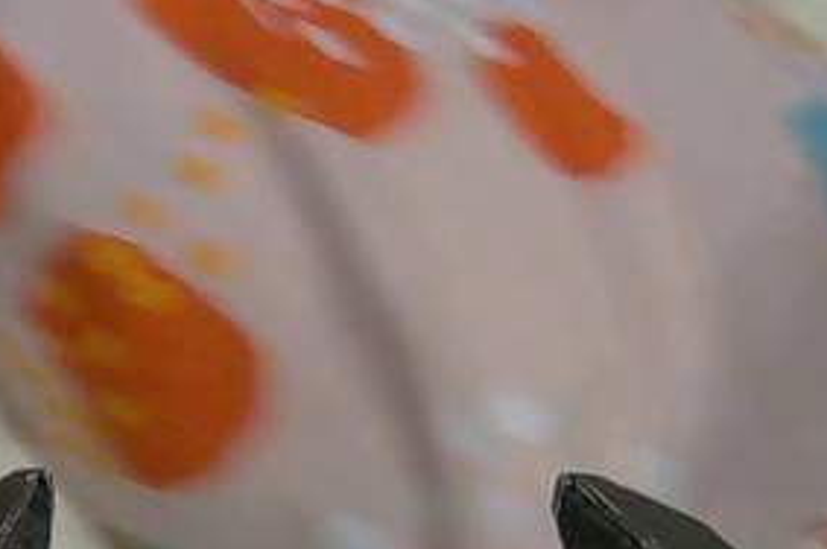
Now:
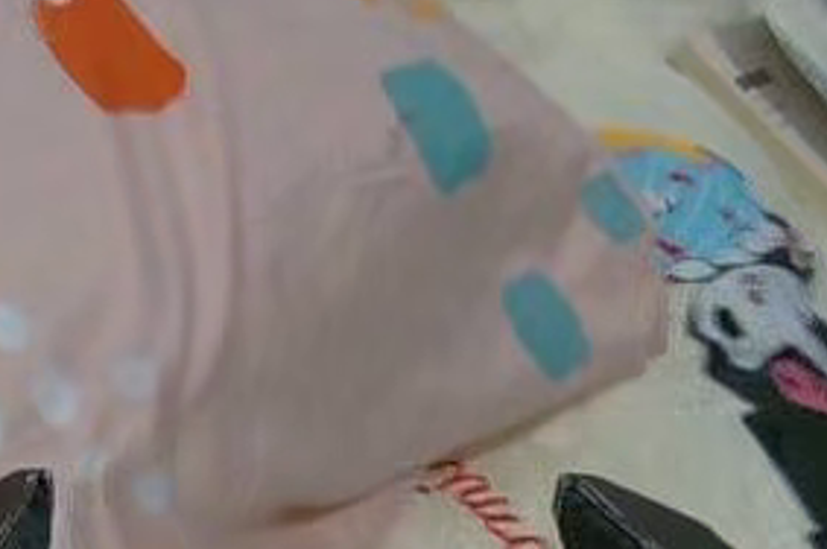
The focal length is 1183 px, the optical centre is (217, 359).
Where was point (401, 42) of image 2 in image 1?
[796, 79]
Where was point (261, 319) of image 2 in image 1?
[726, 391]
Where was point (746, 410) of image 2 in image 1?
out of view
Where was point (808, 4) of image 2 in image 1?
out of view
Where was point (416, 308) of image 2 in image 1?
[824, 361]
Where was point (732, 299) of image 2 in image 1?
out of view
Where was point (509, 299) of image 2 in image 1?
out of view
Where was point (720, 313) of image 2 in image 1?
out of view
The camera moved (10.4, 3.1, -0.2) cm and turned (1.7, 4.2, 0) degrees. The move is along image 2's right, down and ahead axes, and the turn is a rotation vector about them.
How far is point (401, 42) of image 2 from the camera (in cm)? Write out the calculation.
Same point in image 1: (796, 79)
Lens distortion: small
With the camera's turn undone = (796, 79) rotated by (-1.7, -4.2, 0) degrees = (689, 124)
Shift in x = 689 - 401 = 288 px
Pixels from centre = 689 - 217 = 472 px
Depth = (focal length * move right - pixels from centre * move ahead) / shift = (1183 * 10.4 - 472 * (-0.2)) / 288 = (12303.2 - (-94.4)) / 288 = 12397.6 / 288 = 43.0 cm
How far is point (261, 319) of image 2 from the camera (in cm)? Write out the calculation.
Same point in image 1: (726, 391)
Lens distortion: small
With the camera's turn undone = (726, 391) rotated by (-1.7, -4.2, 0) degrees = (627, 425)
Shift in x = 627 - 261 = 366 px
Pixels from centre = 627 - 217 = 410 px
Depth = (focal length * move right - pixels from centre * move ahead) / shift = (1183 * 10.4 - 410 * (-0.2)) / 366 = (12303.2 - (-82)) / 366 = 12385.2 / 366 = 33.8 cm
